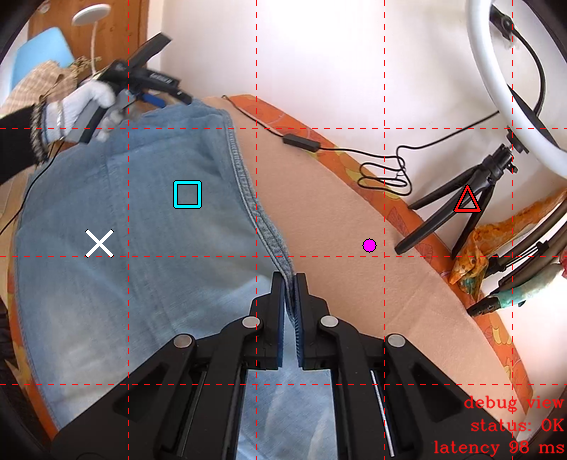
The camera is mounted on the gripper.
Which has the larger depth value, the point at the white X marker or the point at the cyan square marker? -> The point at the cyan square marker is further away.
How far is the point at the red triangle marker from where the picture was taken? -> That's 192 millimetres.
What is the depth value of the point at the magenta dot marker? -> 264 millimetres.
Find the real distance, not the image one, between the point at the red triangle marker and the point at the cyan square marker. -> Around 336 millimetres.
